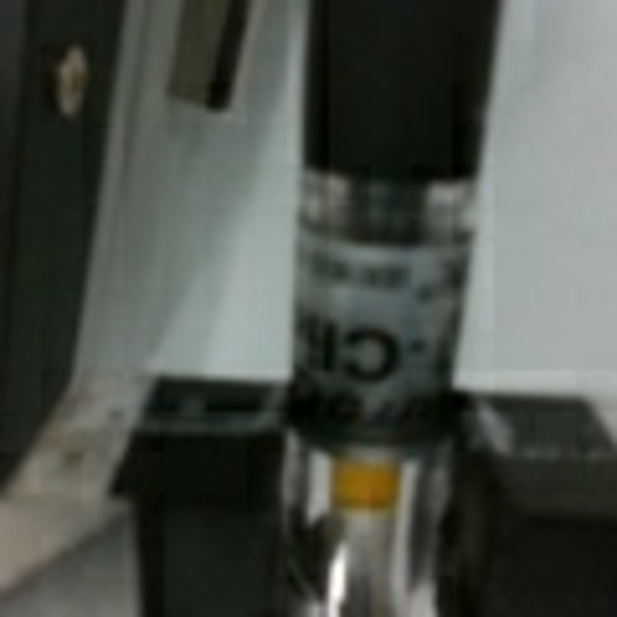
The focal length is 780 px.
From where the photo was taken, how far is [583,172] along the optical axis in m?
0.213

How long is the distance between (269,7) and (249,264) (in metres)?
0.073

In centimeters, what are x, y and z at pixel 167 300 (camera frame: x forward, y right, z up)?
(24.8, -5.3, 1.0)

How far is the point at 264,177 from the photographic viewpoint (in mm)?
226

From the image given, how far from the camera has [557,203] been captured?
21.8 centimetres

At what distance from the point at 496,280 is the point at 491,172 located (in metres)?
0.033

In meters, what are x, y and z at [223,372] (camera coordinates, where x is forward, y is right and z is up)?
(0.262, -0.037, -0.013)

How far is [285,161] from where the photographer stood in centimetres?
22.3

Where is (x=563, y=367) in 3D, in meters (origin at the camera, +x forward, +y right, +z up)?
(0.243, 0.071, -0.011)

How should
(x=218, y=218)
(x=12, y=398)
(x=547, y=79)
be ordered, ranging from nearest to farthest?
(x=12, y=398) < (x=547, y=79) < (x=218, y=218)

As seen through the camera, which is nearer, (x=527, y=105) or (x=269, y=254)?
(x=527, y=105)

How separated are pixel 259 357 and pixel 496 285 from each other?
0.080 meters

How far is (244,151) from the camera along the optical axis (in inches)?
8.78

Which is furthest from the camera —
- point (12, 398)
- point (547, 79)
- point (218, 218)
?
point (218, 218)

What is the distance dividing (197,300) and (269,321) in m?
0.024

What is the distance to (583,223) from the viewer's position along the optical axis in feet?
0.720

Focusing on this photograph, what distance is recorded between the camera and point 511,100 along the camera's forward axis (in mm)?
205

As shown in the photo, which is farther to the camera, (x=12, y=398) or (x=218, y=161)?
(x=218, y=161)

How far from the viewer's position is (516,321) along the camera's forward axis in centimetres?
23.7

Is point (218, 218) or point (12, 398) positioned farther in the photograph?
point (218, 218)

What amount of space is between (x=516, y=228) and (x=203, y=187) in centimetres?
9.2

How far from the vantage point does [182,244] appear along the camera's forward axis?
0.781 feet

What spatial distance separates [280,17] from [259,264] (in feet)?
0.232
